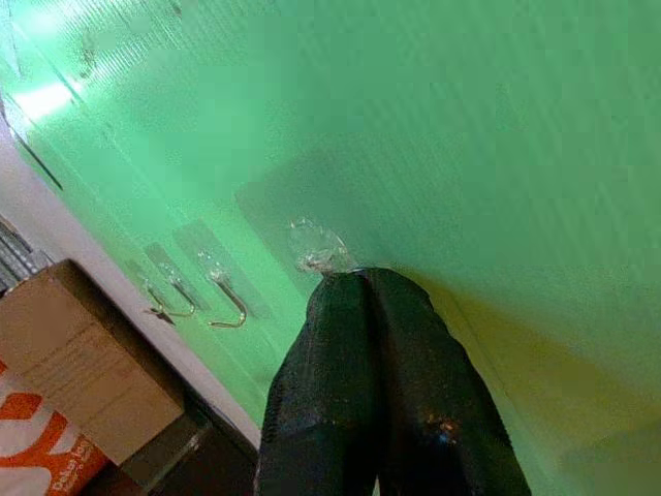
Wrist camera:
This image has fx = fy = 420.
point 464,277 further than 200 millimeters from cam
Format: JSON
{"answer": false}
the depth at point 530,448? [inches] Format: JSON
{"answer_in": 4.3}
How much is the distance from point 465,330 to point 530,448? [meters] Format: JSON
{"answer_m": 0.043}
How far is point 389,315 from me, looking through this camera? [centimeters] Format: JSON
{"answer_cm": 8.0}
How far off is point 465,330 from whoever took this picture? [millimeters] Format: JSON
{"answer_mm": 94}
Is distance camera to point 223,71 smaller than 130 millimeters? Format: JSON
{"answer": true}
